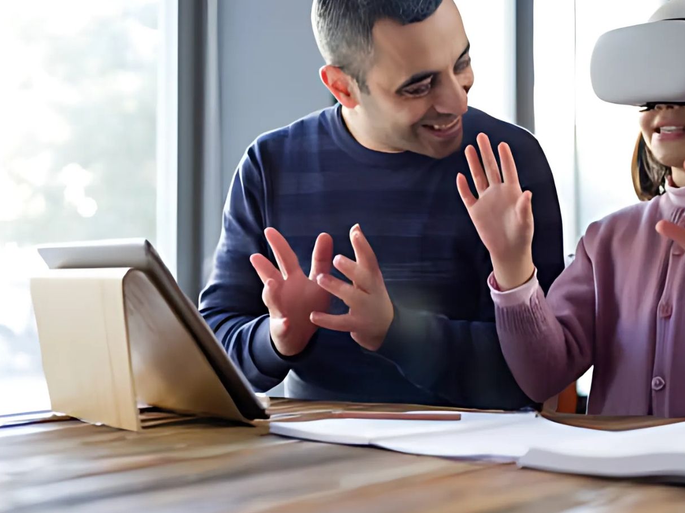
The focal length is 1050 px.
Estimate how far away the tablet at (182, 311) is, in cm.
99.8
